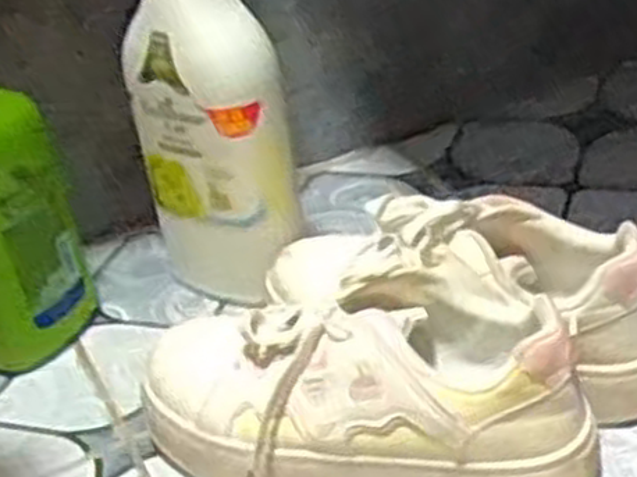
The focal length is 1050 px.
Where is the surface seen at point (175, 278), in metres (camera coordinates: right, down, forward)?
(-0.100, 0.029, 0.751)

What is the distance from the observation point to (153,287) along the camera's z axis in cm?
74.8

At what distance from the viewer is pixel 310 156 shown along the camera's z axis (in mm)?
859

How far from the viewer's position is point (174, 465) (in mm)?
585

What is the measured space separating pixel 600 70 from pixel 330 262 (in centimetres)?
41.4

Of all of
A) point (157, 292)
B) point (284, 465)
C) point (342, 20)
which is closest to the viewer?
point (284, 465)

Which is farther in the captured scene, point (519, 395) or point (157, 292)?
point (157, 292)

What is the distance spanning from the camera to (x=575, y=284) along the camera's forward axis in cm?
60.8

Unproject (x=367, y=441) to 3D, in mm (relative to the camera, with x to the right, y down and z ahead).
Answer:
(24, 100, 517)

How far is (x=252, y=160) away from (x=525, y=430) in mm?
255

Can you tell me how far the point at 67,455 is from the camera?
61.5cm

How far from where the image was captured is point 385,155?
0.874 metres

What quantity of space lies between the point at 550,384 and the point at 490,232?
132 mm

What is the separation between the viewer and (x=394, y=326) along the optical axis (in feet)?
1.680

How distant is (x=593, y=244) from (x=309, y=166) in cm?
32.1

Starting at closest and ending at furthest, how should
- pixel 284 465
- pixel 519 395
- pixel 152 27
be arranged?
pixel 519 395 < pixel 284 465 < pixel 152 27

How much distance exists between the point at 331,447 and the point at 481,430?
0.260 feet

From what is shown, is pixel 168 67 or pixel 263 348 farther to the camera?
pixel 168 67

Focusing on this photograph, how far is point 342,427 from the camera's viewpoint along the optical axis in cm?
51.8

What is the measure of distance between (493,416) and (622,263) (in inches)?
4.39

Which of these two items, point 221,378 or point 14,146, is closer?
point 221,378

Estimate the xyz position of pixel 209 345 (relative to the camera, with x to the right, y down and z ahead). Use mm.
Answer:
(-59, 58, 573)

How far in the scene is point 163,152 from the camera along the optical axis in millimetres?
675
